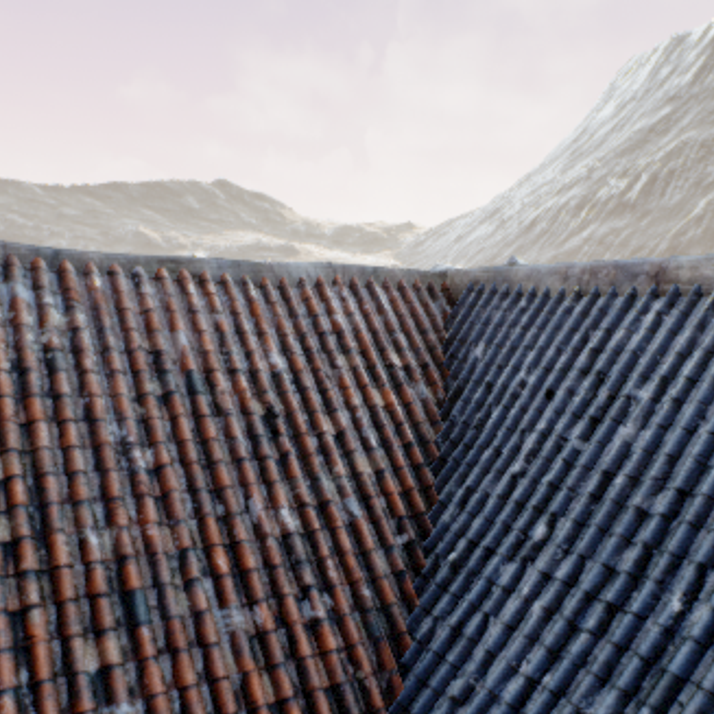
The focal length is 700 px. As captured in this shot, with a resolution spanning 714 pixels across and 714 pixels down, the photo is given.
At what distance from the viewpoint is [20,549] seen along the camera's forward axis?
415 centimetres

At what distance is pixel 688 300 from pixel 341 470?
111 inches

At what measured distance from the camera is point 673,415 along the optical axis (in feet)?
14.4

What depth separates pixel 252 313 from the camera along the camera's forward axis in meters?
6.33

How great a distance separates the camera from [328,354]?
6.30 metres

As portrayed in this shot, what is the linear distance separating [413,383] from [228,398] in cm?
179

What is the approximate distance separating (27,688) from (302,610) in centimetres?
168

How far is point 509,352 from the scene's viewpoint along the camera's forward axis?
6.12 meters

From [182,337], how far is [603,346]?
3.32m

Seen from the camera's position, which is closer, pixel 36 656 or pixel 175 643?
pixel 36 656

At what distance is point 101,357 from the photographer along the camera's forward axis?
5413 millimetres

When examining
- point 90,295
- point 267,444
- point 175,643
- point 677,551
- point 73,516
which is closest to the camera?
point 677,551

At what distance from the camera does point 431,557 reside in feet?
16.7

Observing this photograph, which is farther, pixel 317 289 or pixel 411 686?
pixel 317 289

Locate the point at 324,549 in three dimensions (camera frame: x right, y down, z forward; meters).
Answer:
(-0.23, 1.40, 4.87)

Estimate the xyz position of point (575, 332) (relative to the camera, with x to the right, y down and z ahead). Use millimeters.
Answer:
(1783, -161, 5690)

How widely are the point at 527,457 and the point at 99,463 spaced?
302 cm

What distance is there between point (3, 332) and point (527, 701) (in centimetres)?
435

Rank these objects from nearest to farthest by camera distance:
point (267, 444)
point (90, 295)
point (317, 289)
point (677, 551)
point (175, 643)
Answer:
point (677, 551) < point (175, 643) < point (267, 444) < point (90, 295) < point (317, 289)

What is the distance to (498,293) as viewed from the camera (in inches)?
272

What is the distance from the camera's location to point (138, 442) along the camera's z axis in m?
4.98

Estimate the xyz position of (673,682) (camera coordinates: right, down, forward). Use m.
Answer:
(1.58, 1.62, 3.20)

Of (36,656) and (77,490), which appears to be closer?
(36,656)
